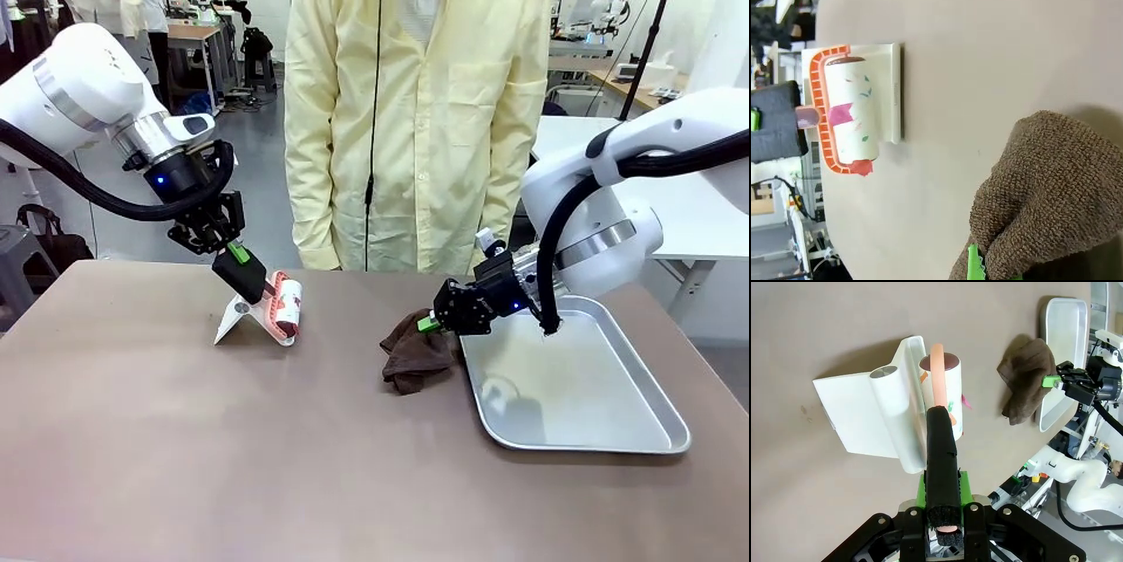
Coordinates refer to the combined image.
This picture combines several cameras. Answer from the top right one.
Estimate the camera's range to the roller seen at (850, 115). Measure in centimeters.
Around 30.5 centimeters.
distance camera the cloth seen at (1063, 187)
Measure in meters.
Around 0.108 meters.
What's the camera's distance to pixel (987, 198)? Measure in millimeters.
Around 126 millimeters.
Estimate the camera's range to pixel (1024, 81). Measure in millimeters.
Around 200 millimeters.
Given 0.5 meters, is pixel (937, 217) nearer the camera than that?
Yes.
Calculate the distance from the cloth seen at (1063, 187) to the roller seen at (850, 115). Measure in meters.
Around 0.237 meters.
